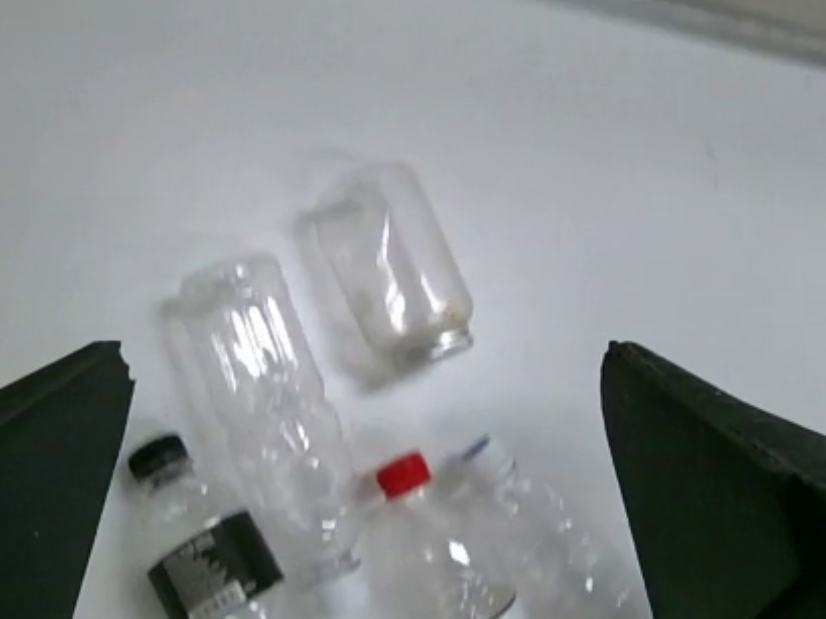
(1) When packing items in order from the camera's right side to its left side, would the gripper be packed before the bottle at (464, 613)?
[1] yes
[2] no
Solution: 2
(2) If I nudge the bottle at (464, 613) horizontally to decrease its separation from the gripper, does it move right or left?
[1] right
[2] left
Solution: 2
